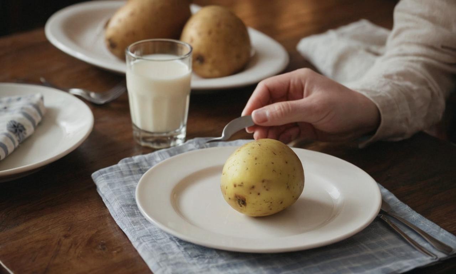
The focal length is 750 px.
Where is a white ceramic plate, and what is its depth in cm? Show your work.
Position in the image: (231, 229)
Opposite edges: (136, 198), (378, 207)
Span in pixels = √((378 − 136)² + (207 − 198)²) = 242 px
Real span ≈ 23.4 cm
Distance from the camera = focal length × real span / span in pixels = 750 × 23.4 / 242 = 72.5 cm
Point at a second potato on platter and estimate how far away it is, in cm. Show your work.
Position in the image: (217, 42)
Opposite edges: (203, 7), (231, 74)
Span in pixels = √((231 − 203)² + (74 − 7)²) = 73 px
Real span ≈ 9.4 cm
Distance from the camera = focal length × real span / span in pixels = 750 × 9.4 / 73 = 96.6 cm
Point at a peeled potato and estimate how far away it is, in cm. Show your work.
Position in the image: (262, 178)
Opposite edges: (222, 192), (301, 163)
Span in pixels = √((301 − 222)² + (192 − 163)²) = 84 px
Real span ≈ 7.9 cm
Distance from the camera = focal length × real span / span in pixels = 750 × 7.9 / 84 = 70.5 cm
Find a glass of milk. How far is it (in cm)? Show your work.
Position in the image: (159, 91)
Opposite edges: (159, 39), (159, 147)
Span in pixels = 147 − 39 = 108 px
Real span ≈ 12.4 cm
Distance from the camera = focal length × real span / span in pixels = 750 × 12.4 / 108 = 86.1 cm
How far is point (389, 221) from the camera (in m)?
0.725
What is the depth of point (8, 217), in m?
0.733
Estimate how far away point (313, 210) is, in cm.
72.8
